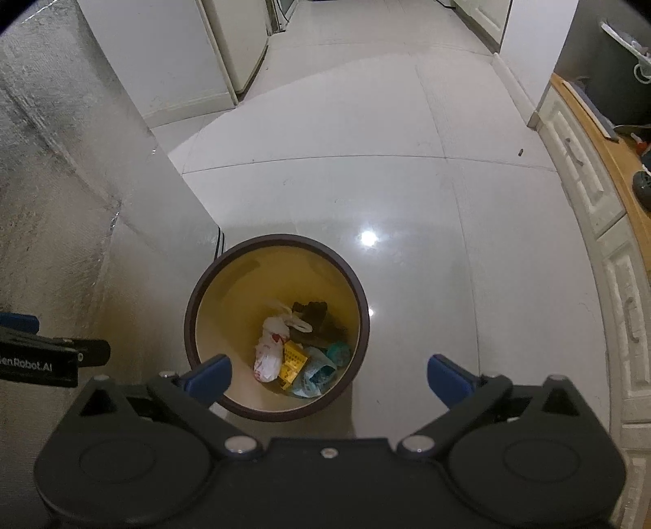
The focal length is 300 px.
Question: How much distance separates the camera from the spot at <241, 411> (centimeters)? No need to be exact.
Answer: 34

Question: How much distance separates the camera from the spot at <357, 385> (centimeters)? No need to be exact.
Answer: 59

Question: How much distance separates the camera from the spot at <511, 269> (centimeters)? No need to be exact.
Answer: 65

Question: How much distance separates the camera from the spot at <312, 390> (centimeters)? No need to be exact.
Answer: 56

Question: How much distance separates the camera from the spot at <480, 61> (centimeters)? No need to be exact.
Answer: 99

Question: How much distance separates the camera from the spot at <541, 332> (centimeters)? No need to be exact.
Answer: 59

